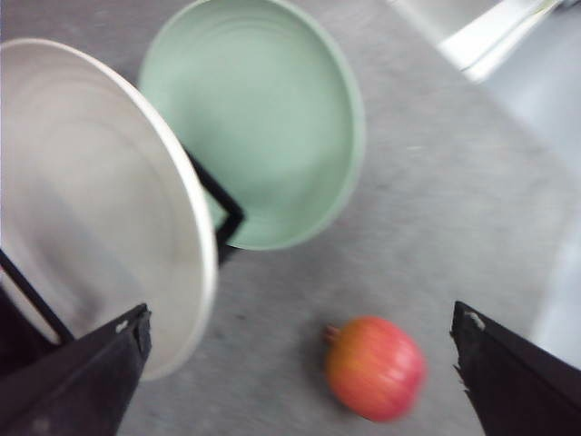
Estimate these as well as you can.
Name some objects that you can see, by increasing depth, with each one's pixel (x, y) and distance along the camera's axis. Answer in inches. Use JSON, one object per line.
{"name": "white plate", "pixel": [104, 212], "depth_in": 10.6}
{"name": "red pomegranate", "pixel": [373, 367], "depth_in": 12.8}
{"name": "green plate", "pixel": [257, 92], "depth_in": 13.8}

